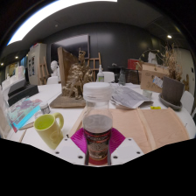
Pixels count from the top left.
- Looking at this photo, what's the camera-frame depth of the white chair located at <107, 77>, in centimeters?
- 162.9 centimeters
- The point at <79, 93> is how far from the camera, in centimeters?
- 46.5 centimeters
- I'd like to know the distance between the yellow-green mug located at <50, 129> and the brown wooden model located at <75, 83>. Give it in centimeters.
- 33.0 centimeters
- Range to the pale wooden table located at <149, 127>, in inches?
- 9.1 inches
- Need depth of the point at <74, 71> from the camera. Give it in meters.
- 0.534 meters
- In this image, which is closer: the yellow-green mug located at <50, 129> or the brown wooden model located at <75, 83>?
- the yellow-green mug
